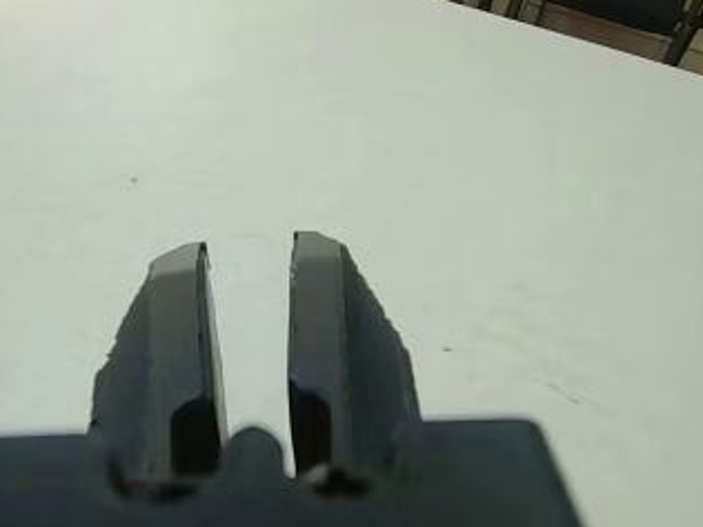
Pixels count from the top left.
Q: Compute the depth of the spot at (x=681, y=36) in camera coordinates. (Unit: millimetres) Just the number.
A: 1920
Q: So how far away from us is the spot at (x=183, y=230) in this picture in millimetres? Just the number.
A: 270
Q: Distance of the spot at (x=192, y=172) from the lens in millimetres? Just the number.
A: 306
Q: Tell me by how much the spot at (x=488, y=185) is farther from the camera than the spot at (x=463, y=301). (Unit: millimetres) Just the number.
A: 79
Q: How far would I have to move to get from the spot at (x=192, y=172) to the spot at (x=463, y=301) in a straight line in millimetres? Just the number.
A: 137
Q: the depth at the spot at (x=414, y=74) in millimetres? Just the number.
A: 446
